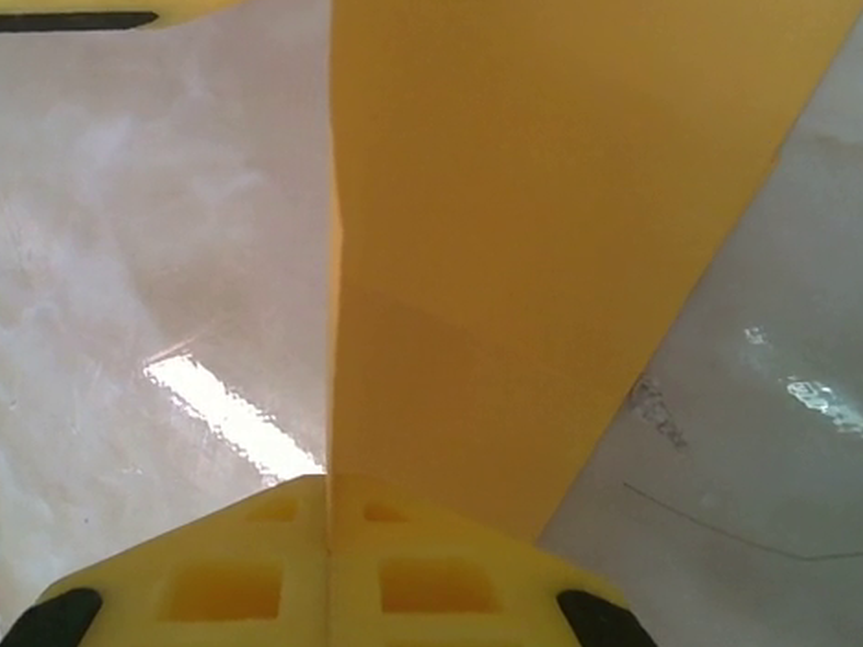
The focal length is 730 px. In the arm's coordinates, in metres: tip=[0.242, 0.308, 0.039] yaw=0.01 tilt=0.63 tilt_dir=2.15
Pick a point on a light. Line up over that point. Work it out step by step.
Light: pixel (229, 416)
Going straight down, the gripper lands at: (394, 464)
Gap right in the picture ~ -0.032 m
Gap up in the picture ~ 0.005 m
Picture right, in the arm's axes = (cos(yaw), sin(yaw)) = (cos(0.01), sin(0.01)) = (1.000, 0.010)
Picture up, in the arm's axes = (-sin(yaw), cos(yaw)) = (-0.010, 1.000)
Move = gap right * picture right + gap up * picture up = -0.032 * (1.000, 0.010) + 0.005 * (-0.010, 1.000) = (-0.032, 0.005) m
New position = tip + move = (0.242, 0.308) + (-0.032, 0.005) = (0.210, 0.313) m
Length of the move = sqrt((-0.032)**2 + 0.005**2) = 0.032 m
Lined up to begin with (within 0.02 m)? 0.032 >= 0.02, so no
